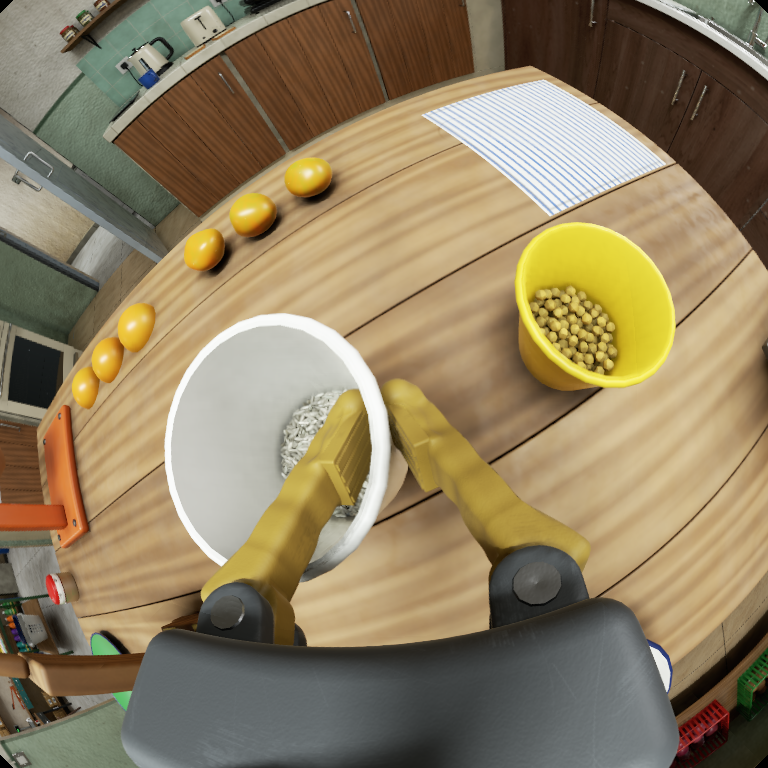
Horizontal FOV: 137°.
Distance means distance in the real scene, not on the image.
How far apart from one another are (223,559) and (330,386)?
0.123m

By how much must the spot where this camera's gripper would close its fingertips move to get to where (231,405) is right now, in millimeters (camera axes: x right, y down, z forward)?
(-81, 0, 24)

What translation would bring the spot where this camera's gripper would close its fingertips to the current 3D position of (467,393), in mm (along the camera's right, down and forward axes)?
(65, -5, 107)

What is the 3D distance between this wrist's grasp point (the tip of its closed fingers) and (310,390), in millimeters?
81

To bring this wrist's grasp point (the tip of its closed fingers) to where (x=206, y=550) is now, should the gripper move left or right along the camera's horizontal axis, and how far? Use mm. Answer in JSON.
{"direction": "left", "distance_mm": 73}

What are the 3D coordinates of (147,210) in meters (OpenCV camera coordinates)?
(-1.676, -1.229, 1.612)

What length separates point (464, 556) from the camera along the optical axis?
21.6 cm

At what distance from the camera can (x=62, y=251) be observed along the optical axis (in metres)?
2.129

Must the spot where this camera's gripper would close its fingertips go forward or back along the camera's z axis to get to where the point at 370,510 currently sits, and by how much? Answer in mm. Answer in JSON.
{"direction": "back", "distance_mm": 39}

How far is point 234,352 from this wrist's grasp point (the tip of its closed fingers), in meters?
0.073

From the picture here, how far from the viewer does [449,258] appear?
0.270m

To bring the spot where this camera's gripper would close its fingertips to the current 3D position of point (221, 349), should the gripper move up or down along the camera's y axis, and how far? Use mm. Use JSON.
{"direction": "up", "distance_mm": 28}

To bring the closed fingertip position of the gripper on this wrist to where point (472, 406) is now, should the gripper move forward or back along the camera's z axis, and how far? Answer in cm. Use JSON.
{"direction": "forward", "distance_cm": 10.4}

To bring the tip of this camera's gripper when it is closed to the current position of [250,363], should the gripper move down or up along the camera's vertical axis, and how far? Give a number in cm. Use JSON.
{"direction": "up", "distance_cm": 2.2}

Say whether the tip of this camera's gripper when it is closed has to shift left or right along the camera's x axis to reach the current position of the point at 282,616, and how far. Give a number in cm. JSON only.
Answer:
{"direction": "left", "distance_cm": 2.3}

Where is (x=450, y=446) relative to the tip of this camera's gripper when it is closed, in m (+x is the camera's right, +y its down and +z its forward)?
(0.020, 0.006, -0.045)

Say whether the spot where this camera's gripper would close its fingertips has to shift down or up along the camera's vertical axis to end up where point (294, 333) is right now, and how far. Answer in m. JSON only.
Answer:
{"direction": "up", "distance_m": 0.033}

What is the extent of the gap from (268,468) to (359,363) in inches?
4.75

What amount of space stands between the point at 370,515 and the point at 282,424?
0.128 metres

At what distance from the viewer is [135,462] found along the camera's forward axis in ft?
1.047
